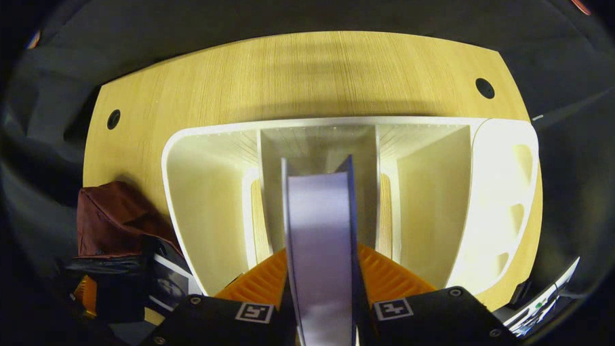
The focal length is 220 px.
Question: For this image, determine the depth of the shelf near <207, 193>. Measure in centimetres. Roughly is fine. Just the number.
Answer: 22

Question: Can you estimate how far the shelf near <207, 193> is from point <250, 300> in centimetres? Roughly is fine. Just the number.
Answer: 16

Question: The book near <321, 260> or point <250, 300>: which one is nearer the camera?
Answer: point <250, 300>

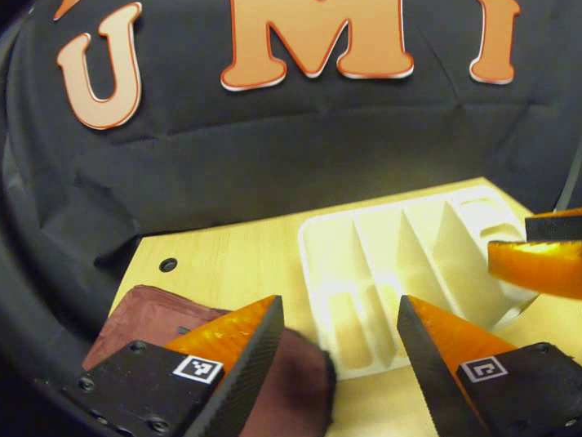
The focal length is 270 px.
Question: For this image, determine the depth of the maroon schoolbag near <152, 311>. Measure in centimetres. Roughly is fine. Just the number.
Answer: 38

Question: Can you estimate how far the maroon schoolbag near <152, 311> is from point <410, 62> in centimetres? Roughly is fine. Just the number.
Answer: 72

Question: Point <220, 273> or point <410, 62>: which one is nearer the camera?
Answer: point <410, 62>

